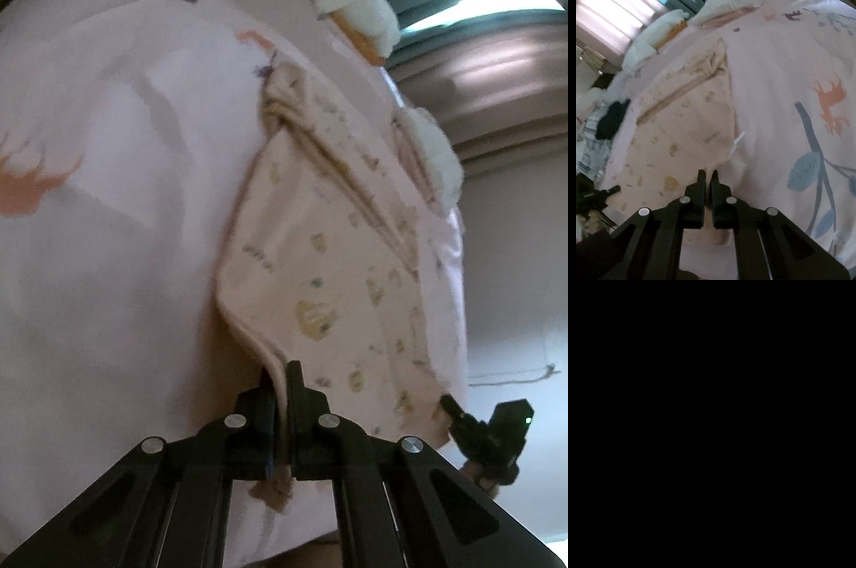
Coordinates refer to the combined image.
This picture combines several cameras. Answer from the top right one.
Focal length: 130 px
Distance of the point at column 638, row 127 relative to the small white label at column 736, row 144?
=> Around 35 centimeters, point to point.
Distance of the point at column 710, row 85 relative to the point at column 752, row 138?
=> Around 14 centimeters, point to point.
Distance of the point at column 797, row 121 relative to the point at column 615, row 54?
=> Around 193 centimeters, point to point.
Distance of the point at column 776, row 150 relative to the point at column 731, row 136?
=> Around 6 centimeters, point to point.
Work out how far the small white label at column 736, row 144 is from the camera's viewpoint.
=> Roughly 15 centimeters from the viewpoint.
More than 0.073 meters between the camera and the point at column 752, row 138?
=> yes
